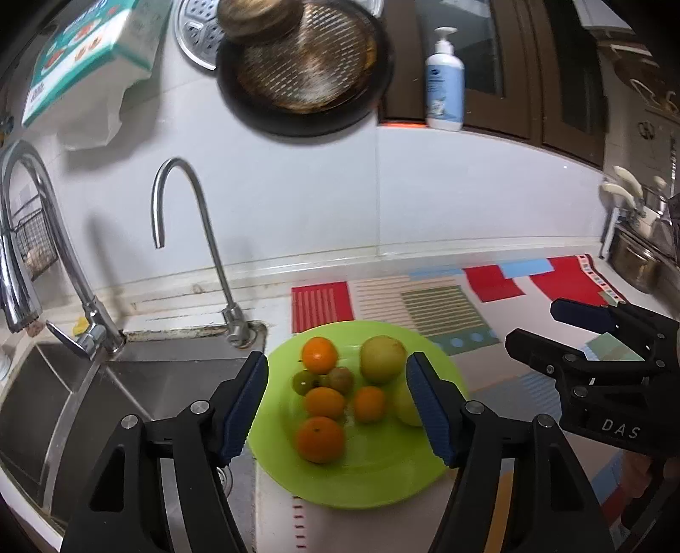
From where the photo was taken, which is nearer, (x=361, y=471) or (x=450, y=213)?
(x=361, y=471)

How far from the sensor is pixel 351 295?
0.394m

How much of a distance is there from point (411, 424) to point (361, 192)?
306mm

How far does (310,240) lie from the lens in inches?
15.50

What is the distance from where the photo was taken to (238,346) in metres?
0.347

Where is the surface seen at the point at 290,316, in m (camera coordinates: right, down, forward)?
(-0.067, 0.040, 0.376)

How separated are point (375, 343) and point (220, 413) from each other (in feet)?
0.643

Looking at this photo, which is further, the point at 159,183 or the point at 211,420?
the point at 159,183

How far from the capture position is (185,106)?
0.249 meters

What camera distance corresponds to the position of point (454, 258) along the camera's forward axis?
0.421 metres

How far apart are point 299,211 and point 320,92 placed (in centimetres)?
17.3

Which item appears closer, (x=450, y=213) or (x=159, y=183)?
(x=159, y=183)

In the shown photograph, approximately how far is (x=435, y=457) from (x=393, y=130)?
1.277 feet

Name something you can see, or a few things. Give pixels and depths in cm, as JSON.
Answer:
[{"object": "round bright-green plastic plate", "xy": [382, 480], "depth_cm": 16.8}, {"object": "steel sink", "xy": [127, 383], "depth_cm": 28.9}]

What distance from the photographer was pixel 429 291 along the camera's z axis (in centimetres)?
39.5

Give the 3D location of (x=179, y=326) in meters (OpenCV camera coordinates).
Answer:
(-0.264, 0.062, 0.377)

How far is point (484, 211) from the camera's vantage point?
0.396m

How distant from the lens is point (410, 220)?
39.3 centimetres
